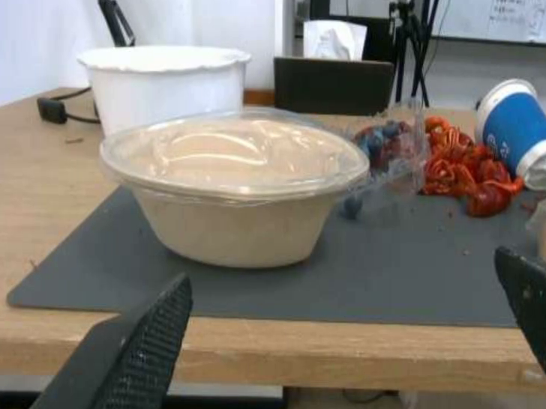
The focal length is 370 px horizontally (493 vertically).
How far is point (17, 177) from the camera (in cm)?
42.4
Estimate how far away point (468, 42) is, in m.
2.399
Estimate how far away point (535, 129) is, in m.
0.454
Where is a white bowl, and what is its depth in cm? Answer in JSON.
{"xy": [144, 85], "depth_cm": 43.0}
